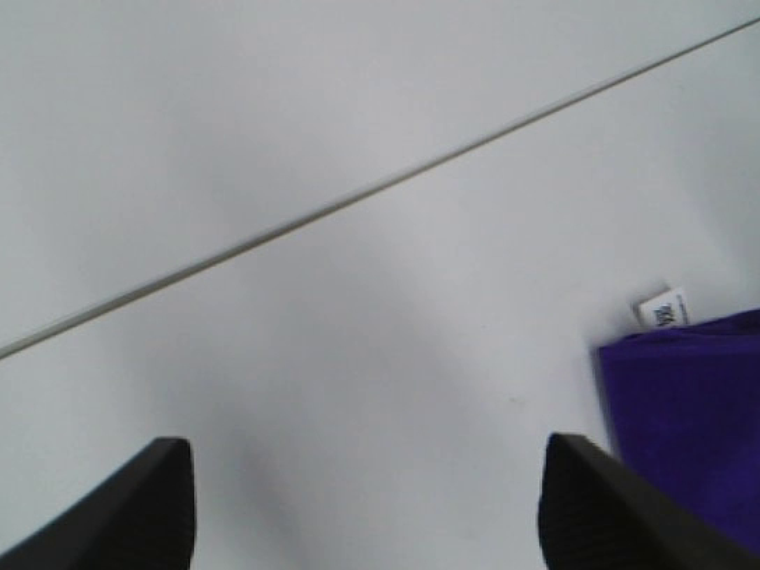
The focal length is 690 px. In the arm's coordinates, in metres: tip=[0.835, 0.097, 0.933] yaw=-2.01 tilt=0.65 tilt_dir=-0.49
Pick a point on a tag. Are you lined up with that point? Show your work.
Tag: pixel (661, 309)
Where the gripper would land if it went straight down: (336, 497)
Gap right in the picture ≈ 0.167 m
Gap up in the picture ≈ 0.098 m
Picture right, in the arm's axes = (cos(yaw), sin(yaw)) = (cos(-2.01), sin(-2.01)) = (-0.425, -0.905)
Picture up, in the arm's axes = (-sin(yaw), cos(yaw)) = (0.905, -0.425)
Move = gap right * picture right + gap up * picture up = 0.167 * (-0.425, -0.905) + 0.098 * (0.905, -0.425) = (0.018, -0.193) m
Target = tip + move = (0.835, 0.097) + (0.018, -0.193) = (0.853, -0.096) m
Distance to move = sqrt(0.018^2 + (-0.193)^2) = 0.194 m
Lined up (within 0.02 m)? 0.194 >= 0.02, so no
